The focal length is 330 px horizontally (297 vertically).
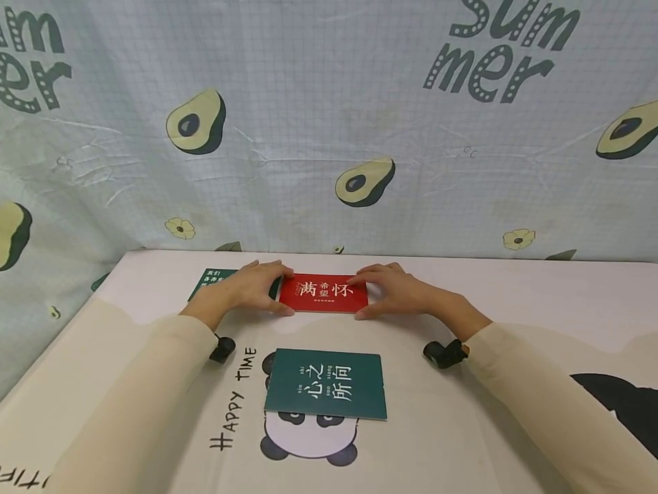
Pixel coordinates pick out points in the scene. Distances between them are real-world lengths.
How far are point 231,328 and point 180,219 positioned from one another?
9.77 inches

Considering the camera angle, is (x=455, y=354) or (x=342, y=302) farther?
(x=342, y=302)

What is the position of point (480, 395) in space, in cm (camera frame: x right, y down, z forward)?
(18.2, 19.9, 41.0)

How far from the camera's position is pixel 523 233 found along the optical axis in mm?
601

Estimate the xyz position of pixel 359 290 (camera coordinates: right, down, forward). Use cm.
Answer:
(4.9, 8.0, 54.5)

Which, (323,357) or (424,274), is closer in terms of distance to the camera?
(323,357)

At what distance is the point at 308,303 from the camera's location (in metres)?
0.52

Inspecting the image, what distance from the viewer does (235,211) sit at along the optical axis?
1.837 feet

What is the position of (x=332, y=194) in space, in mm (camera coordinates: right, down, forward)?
(6, -99, 558)

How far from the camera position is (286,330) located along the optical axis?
47.5 cm

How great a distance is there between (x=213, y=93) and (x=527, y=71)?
41.4 centimetres

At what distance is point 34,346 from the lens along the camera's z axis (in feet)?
1.36

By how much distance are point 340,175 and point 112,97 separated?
34.4 cm

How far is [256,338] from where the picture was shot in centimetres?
46.3

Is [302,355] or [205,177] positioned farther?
[205,177]

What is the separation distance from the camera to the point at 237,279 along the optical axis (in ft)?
1.48

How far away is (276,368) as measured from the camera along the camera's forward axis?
427 millimetres

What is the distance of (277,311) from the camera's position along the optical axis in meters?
0.48

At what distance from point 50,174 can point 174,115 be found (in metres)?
0.19

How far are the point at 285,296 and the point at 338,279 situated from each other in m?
0.10

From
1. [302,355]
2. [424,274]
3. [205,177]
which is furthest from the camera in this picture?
[424,274]

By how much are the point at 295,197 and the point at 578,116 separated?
16.30 inches

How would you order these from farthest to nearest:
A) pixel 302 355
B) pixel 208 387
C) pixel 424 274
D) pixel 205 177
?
pixel 424 274
pixel 205 177
pixel 302 355
pixel 208 387
